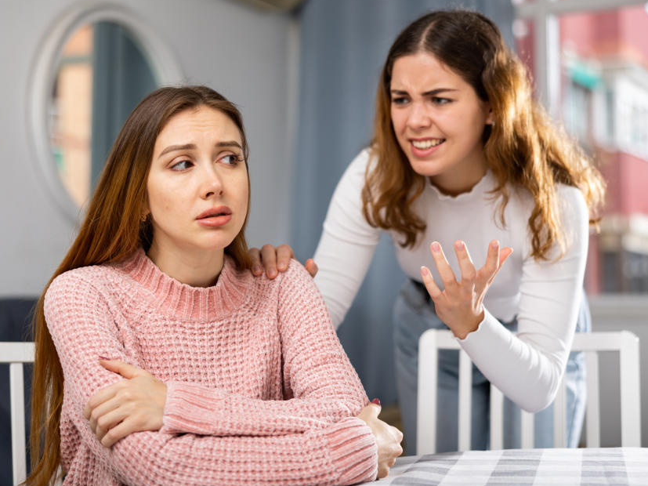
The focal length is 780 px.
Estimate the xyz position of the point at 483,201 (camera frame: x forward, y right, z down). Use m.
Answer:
(1.68, 0.34, -0.09)

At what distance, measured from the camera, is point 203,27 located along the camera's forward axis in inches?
137

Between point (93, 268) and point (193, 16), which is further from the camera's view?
point (193, 16)

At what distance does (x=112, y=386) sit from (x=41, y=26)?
6.70 feet

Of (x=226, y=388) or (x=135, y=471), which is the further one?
(x=226, y=388)

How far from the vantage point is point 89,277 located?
1178 mm

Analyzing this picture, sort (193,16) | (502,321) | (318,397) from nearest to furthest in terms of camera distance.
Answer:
(318,397) → (502,321) → (193,16)

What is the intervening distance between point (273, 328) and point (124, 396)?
353 millimetres

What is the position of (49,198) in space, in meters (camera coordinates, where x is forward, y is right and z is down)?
(2.70, -0.95, -0.15)

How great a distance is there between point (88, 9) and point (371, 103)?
1451 mm

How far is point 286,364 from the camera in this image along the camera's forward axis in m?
1.26

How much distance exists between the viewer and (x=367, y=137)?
12.4ft

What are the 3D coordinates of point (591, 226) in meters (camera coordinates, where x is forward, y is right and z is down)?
(1.77, 0.60, -0.04)

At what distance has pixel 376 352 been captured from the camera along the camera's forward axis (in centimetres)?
370

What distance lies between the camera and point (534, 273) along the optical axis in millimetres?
1563

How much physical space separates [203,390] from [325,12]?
3.21 m

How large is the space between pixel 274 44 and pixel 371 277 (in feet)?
4.22

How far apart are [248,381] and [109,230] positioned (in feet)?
1.06

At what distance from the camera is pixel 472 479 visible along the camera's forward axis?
1004mm

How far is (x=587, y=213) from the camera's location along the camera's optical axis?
159 cm

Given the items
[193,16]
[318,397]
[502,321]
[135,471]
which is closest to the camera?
[135,471]

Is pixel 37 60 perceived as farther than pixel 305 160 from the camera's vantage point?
No

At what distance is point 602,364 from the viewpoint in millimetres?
3325
